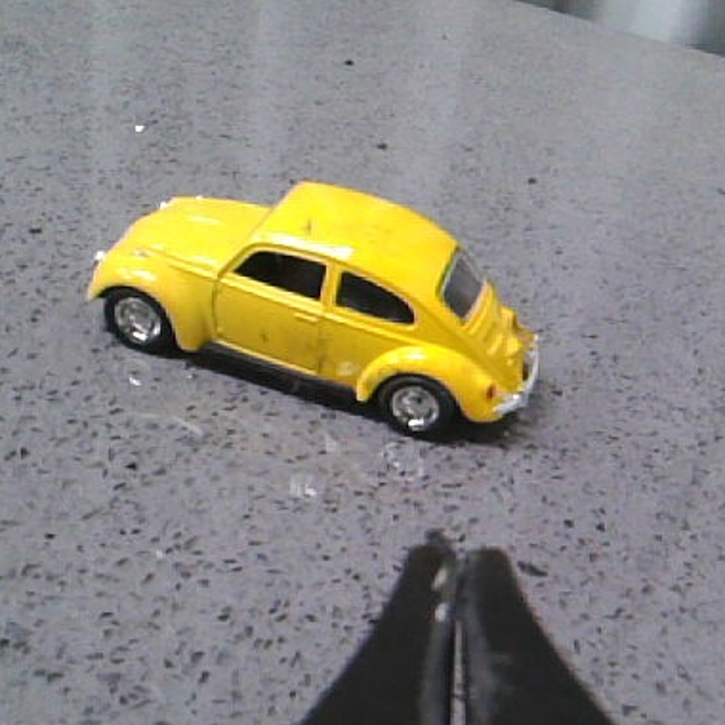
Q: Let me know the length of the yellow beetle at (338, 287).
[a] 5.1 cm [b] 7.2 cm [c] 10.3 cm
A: [c]
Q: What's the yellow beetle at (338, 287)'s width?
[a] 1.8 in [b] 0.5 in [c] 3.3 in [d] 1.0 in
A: [a]
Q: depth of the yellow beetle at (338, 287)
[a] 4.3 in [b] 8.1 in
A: [b]
